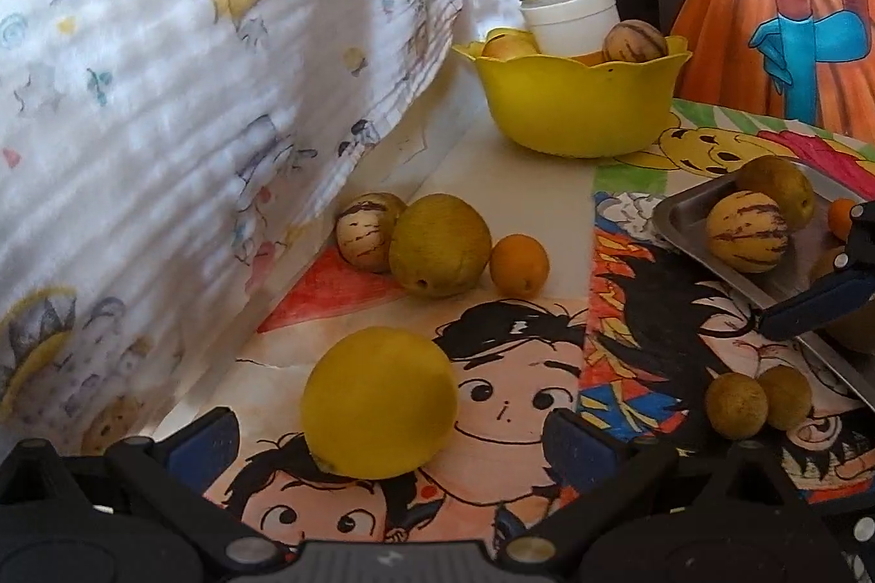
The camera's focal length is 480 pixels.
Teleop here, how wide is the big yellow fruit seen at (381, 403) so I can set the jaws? I'd estimate 0.057 meters.
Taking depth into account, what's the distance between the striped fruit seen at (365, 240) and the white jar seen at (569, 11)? About 0.243 meters, straight-line.
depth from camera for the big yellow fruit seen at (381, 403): Maybe 0.156 meters.
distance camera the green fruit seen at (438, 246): Roughly 0.236 meters from the viewpoint.
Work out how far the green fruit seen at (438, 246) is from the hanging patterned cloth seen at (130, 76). My estimate is 0.167 meters.
